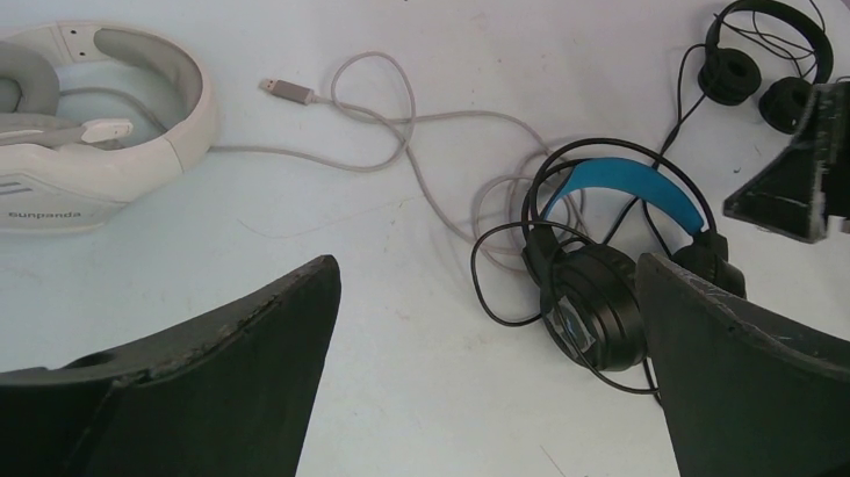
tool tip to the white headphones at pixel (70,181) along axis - 0.152m.
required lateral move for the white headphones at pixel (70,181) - Left.
